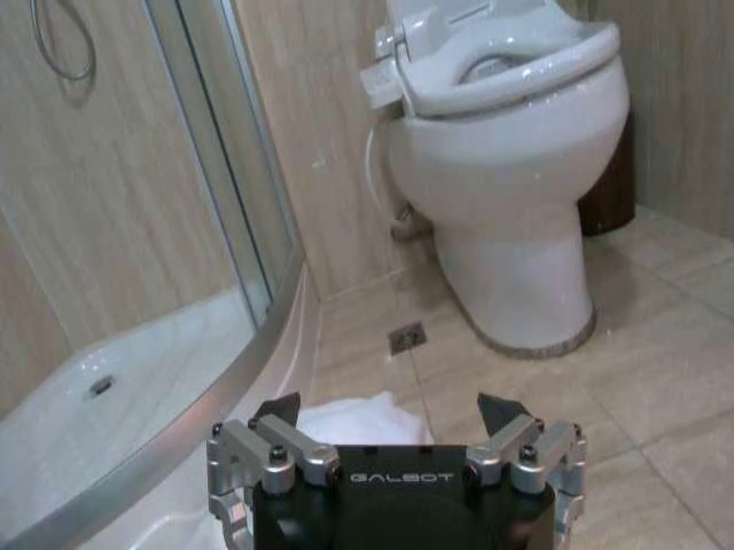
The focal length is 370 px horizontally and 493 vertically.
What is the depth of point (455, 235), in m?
0.852
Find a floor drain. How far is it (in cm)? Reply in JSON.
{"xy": [404, 337], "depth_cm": 104.3}
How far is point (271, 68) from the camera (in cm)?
115.9
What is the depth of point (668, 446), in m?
0.584
